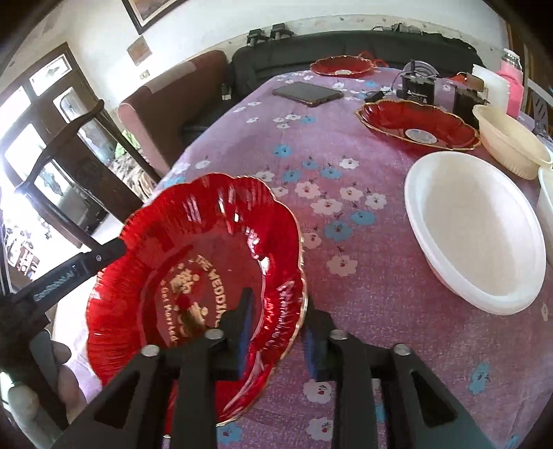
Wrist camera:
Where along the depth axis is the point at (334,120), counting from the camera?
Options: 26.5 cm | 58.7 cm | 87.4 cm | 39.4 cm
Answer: 26.5 cm
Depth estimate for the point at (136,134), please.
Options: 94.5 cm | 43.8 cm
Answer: 94.5 cm
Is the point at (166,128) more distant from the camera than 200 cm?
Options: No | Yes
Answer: No
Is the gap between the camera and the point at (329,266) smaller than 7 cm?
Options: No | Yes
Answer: No
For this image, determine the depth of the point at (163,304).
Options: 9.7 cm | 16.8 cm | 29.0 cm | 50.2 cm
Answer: 16.8 cm
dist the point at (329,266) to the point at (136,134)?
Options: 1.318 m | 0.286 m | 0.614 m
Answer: 1.318 m
